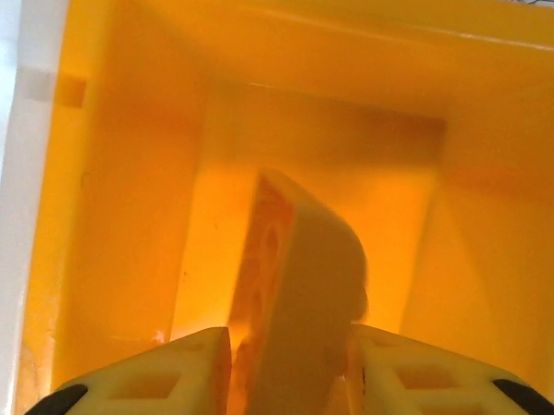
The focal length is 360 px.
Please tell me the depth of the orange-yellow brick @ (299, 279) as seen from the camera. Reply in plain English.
The depth is 2.5 inches.
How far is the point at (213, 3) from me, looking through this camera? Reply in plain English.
Roughly 3.2 inches from the viewpoint.
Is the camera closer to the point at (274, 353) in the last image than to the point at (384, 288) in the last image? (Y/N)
Y
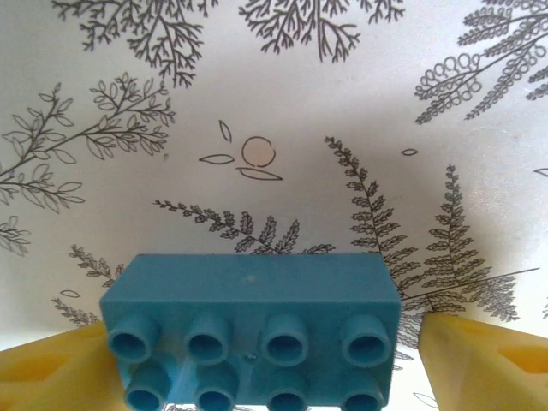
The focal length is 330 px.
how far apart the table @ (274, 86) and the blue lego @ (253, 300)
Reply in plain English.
They're about 1.8 inches apart.
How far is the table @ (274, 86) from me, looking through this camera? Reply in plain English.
Maybe 2.7 inches.
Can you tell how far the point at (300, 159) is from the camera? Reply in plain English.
Around 3.0 inches.
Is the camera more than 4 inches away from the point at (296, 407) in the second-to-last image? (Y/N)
N
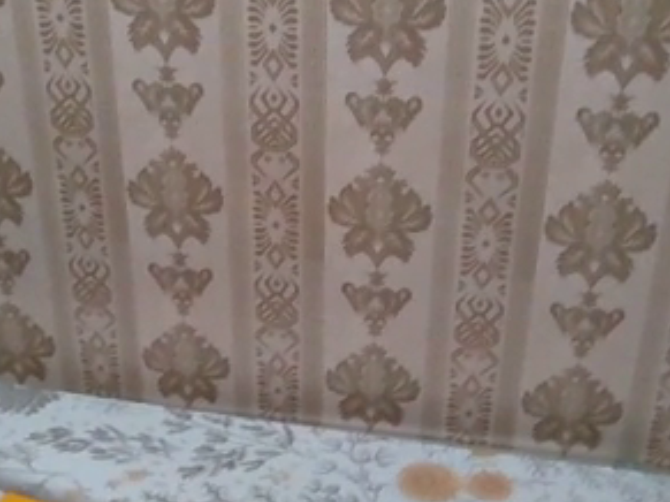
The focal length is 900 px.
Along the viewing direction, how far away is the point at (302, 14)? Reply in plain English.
21.6 inches or so.
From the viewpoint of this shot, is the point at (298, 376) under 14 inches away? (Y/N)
N
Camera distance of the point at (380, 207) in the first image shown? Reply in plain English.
The point at (380, 207) in the first image shown sits about 5.9 inches away.
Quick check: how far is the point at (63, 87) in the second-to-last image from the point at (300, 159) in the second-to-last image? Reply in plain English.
roughly 2.1 inches
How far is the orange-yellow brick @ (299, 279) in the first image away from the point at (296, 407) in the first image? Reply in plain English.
Approximately 1.0 inches.
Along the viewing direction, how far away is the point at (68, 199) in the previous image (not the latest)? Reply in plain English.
3.2 inches, roughly.
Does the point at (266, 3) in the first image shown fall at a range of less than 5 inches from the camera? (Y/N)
Y
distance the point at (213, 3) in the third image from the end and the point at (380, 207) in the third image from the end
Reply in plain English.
Around 4.0 inches.
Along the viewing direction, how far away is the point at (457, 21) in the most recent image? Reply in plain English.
21.0 inches, roughly.
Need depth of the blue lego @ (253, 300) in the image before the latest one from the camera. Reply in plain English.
2.8 inches.
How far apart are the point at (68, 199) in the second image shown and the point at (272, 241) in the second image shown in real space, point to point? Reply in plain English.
It comes to 2.0 inches.
